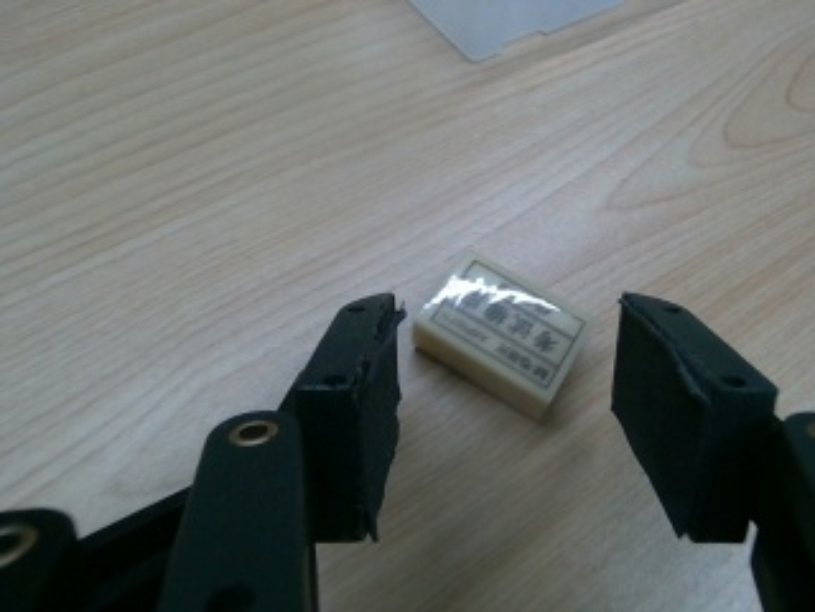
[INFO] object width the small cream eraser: 3.2 cm
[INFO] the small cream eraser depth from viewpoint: 11.5 cm
